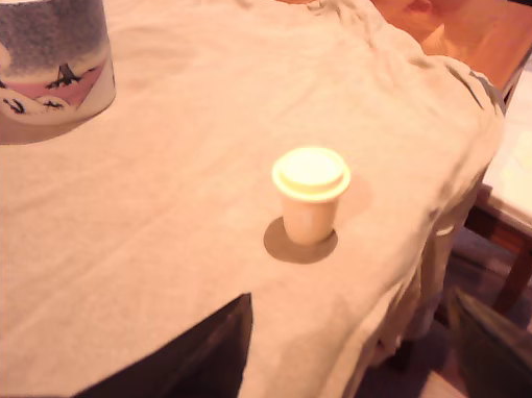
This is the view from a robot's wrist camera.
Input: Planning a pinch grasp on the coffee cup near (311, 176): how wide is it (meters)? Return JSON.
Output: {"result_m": 0.031}
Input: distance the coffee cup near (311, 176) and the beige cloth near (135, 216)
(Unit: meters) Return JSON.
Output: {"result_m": 0.097}
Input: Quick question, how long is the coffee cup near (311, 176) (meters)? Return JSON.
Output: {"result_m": 0.046}
